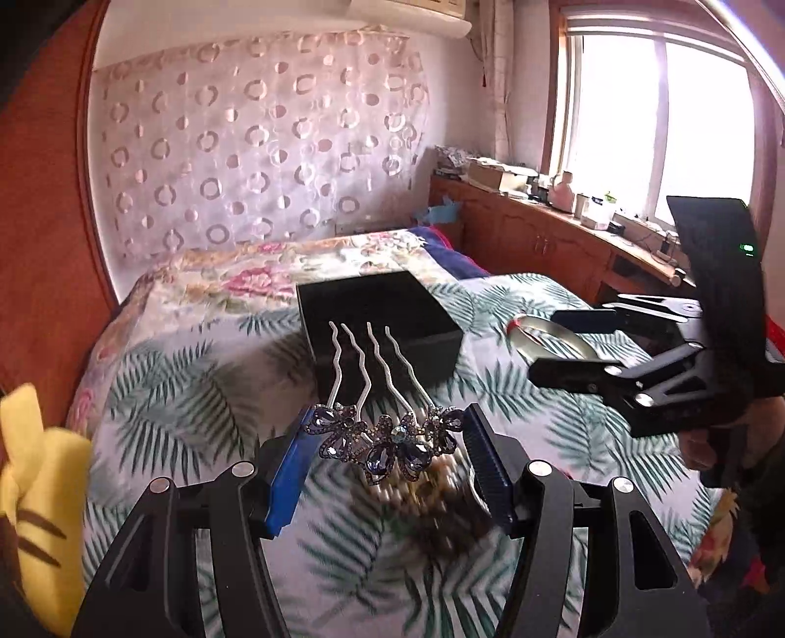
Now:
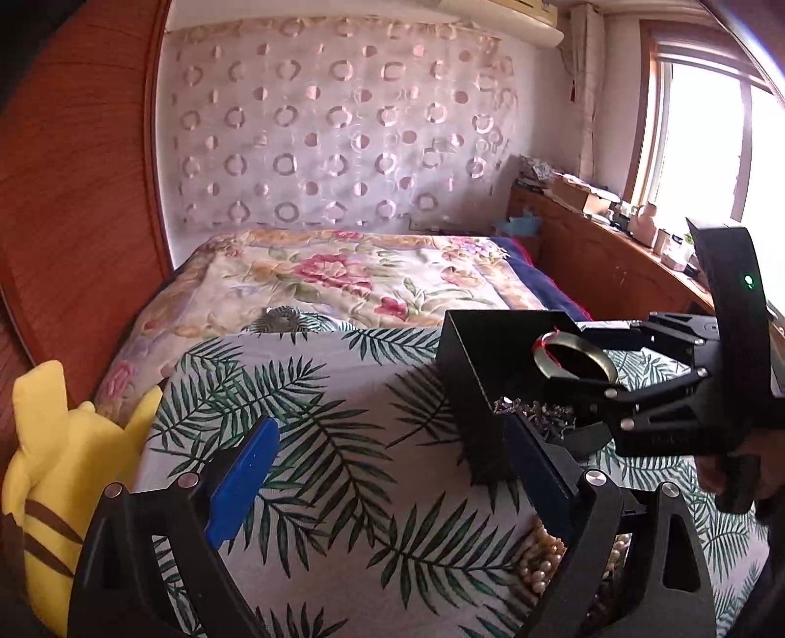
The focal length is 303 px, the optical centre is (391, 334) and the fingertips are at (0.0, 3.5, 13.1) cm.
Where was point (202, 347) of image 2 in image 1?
[138, 348]
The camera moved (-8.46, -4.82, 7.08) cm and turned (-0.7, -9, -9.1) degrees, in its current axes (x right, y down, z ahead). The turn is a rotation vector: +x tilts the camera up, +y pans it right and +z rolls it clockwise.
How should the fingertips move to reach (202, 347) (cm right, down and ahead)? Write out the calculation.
In image 1: (138, 348)
Lens distortion: too large to triangulate
Estimated depth ≈ 26.1 cm
Right of the camera ≈ -19.0 cm
Down from the camera ≈ 1.3 cm
From the fingertips = (right, down, depth) − fingertips = (-19.0, 1.3, 26.1) − (0.0, 3.5, 13.1) = (-19.0, -2.2, 13.0) cm
Between the fingers? no
